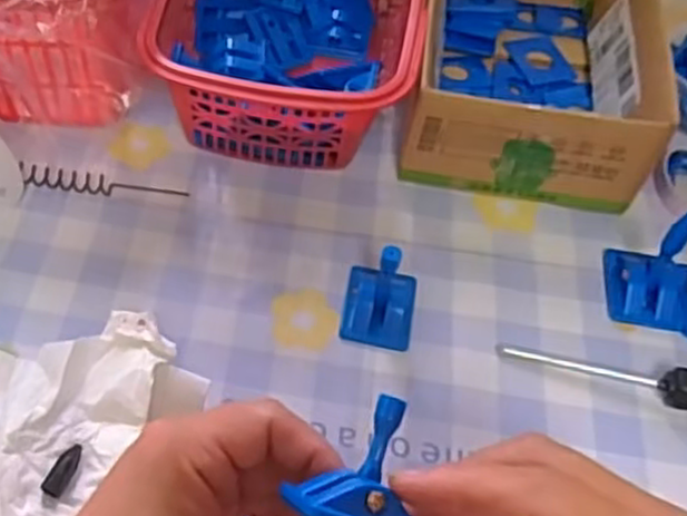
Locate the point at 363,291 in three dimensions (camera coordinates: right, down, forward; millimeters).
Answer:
(8, 16, 421)

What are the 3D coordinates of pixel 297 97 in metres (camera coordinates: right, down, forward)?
(-0.025, -0.084, 0.431)

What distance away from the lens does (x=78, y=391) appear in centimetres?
37.3

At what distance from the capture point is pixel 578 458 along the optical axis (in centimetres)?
27.4

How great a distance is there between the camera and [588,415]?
1.354ft

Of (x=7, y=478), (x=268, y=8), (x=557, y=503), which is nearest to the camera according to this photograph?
(x=557, y=503)

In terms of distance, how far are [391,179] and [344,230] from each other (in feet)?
0.157

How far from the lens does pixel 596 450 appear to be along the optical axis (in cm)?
40.3

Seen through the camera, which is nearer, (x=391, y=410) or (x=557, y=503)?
(x=557, y=503)

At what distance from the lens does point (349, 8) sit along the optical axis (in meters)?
0.549

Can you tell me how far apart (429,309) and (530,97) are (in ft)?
0.562

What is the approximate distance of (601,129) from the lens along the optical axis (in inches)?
17.15

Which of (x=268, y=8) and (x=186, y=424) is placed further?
(x=268, y=8)

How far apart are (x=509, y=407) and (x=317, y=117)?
0.171 metres

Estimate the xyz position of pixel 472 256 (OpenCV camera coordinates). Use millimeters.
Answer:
(66, -1, 458)

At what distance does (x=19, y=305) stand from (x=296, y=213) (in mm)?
158

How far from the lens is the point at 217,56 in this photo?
0.494 m

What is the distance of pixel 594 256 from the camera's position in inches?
18.45

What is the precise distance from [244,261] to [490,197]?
14.6cm

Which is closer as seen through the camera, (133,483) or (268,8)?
(133,483)

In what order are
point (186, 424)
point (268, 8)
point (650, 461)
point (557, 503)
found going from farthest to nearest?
point (268, 8) > point (650, 461) > point (186, 424) > point (557, 503)

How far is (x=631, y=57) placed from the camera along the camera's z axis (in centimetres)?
49.5

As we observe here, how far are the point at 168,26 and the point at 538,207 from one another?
23.3 cm
